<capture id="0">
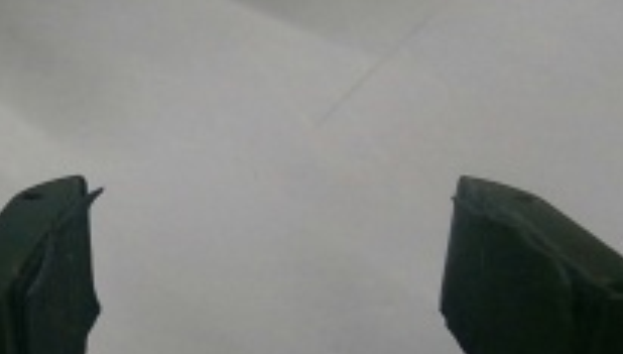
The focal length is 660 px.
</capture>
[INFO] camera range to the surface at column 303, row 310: 17.0 centimetres
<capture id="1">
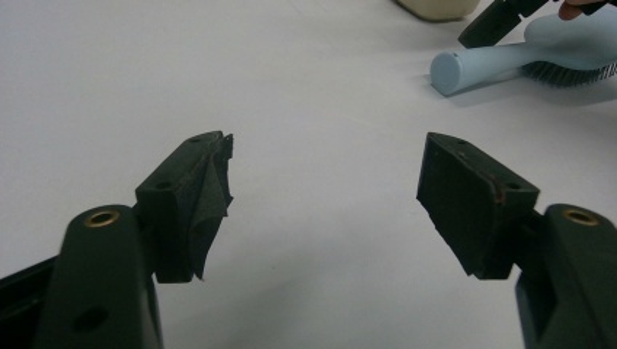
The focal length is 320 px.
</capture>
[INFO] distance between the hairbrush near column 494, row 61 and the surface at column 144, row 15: 28.5 centimetres
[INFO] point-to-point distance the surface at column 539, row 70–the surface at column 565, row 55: 3.2 centimetres
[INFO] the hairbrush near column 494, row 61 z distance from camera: 24.6 centimetres
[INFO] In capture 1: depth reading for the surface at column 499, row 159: 20.5 centimetres
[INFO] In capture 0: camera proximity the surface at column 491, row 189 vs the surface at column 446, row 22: The surface at column 491, row 189
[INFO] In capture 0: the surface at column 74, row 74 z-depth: 23.2 centimetres
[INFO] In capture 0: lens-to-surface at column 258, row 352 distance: 16.1 centimetres
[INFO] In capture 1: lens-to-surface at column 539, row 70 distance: 29.3 centimetres
